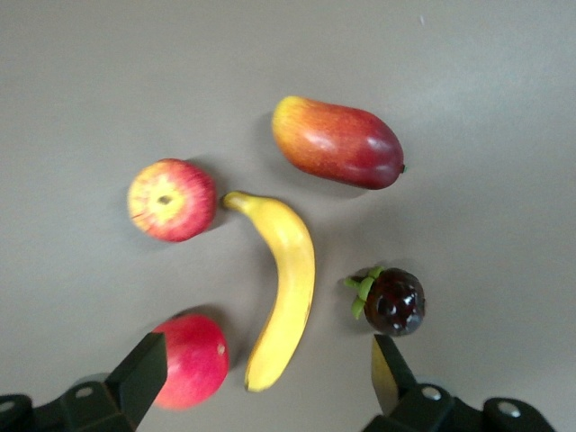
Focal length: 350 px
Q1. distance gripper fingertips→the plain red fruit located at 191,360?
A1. 15.3 cm

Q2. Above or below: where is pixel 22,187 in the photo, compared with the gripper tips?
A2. above

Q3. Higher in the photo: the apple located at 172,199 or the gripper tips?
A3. the apple located at 172,199

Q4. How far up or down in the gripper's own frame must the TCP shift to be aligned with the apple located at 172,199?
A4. 6.8 cm up

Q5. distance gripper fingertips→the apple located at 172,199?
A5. 15.9 cm

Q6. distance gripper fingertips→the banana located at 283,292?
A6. 15.1 cm

